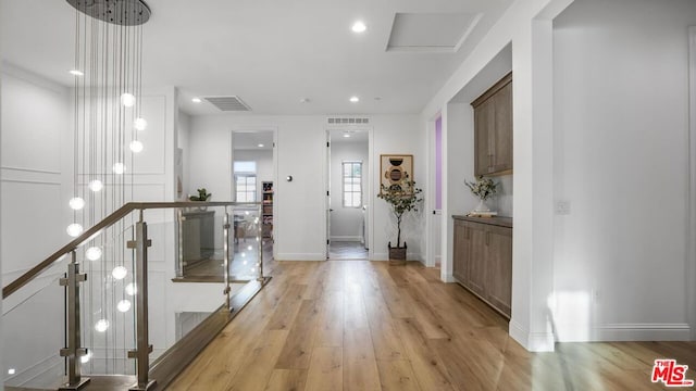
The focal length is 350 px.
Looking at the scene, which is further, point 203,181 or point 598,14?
point 203,181

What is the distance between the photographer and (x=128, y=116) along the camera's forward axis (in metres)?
4.95

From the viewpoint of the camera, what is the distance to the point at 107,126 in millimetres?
5051

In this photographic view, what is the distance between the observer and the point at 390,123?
20.5 ft

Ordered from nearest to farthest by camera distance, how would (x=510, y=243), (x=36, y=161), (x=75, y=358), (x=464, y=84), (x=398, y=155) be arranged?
(x=75, y=358), (x=510, y=243), (x=464, y=84), (x=36, y=161), (x=398, y=155)

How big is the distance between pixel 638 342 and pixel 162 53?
5176mm

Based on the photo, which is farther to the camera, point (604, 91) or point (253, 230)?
point (253, 230)

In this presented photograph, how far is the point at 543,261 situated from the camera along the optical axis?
2.63 meters

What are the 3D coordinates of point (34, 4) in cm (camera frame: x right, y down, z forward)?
(-265, -161, 296)

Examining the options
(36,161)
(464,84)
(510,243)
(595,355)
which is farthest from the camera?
(36,161)

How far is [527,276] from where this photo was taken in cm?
268

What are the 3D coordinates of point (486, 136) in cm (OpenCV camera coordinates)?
(161, -69, 407)

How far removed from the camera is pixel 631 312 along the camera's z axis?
9.11 feet

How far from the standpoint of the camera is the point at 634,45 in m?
2.79

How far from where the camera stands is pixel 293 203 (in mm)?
6273

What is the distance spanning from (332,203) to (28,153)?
5.93 m

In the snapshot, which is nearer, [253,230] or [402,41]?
[402,41]

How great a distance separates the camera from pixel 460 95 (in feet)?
13.9

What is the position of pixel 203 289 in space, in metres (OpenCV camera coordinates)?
(-1.58, 1.03, 3.84)

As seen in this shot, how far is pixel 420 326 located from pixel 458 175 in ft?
7.20

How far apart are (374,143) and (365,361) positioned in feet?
14.1

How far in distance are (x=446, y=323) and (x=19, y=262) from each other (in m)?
5.20

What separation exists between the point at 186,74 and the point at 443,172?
11.6 feet
